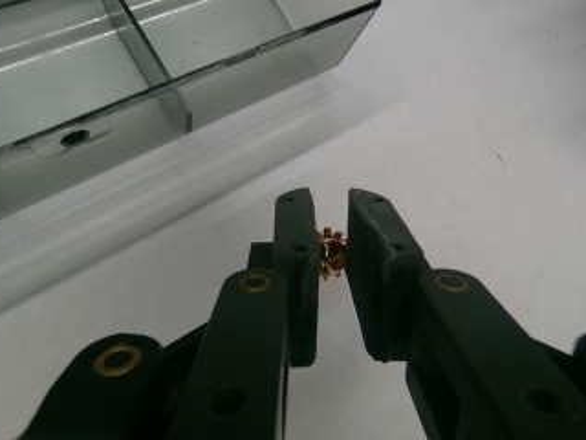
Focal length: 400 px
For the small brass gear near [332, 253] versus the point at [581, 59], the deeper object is the point at [581, 59].
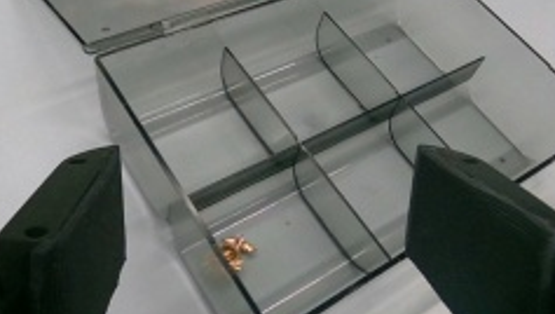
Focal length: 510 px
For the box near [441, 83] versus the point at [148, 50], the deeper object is the box near [441, 83].
